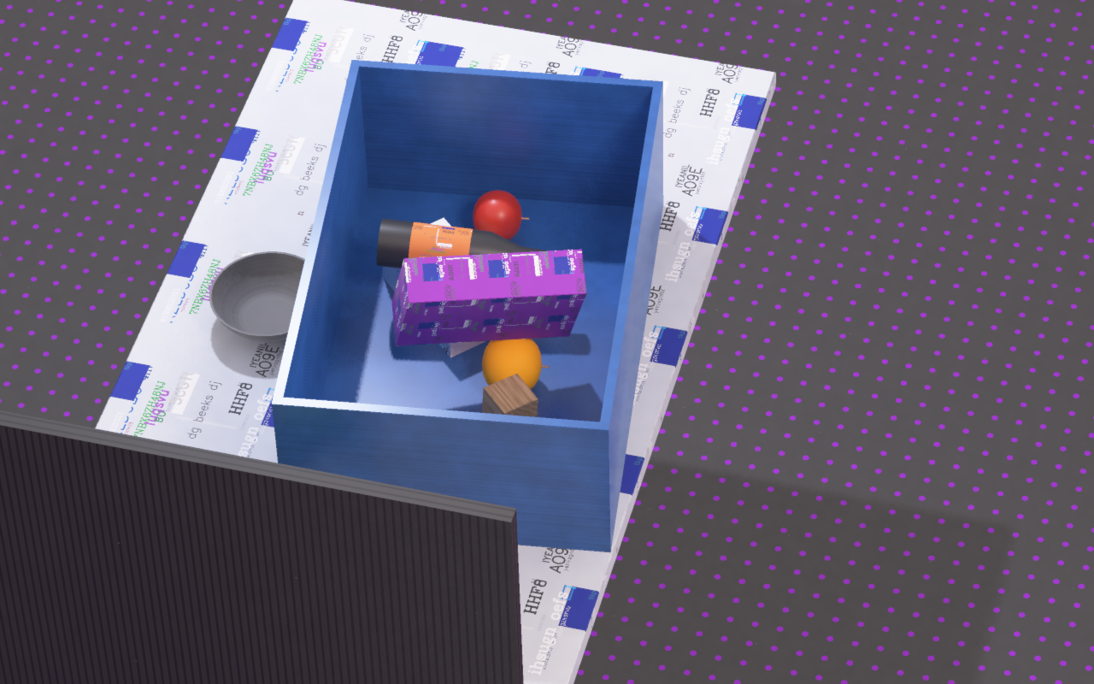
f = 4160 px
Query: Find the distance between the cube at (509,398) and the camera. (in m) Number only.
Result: 5.0
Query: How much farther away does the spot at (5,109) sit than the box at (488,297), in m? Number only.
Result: 1.6
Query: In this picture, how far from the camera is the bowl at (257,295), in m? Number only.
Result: 5.3
